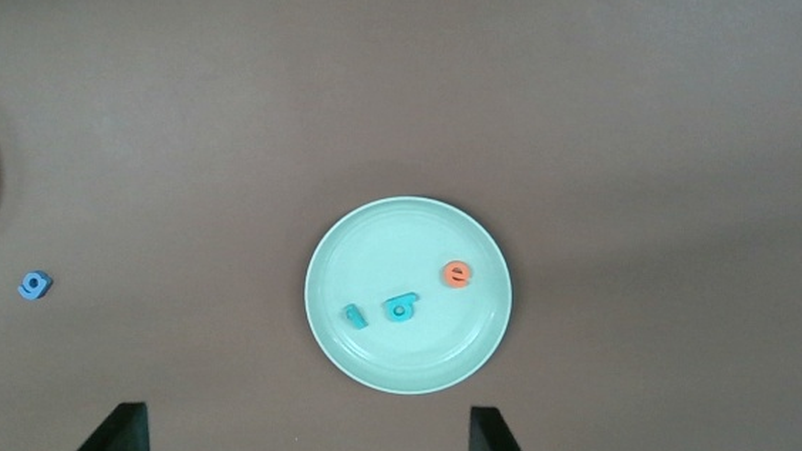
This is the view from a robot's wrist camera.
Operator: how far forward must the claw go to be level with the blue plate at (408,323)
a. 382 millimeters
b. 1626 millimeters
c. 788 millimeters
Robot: a
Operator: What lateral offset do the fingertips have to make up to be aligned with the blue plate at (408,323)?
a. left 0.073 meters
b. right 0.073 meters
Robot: b
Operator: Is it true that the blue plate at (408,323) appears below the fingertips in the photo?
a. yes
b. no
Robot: b
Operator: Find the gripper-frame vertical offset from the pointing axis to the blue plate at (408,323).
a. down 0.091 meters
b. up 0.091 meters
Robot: a
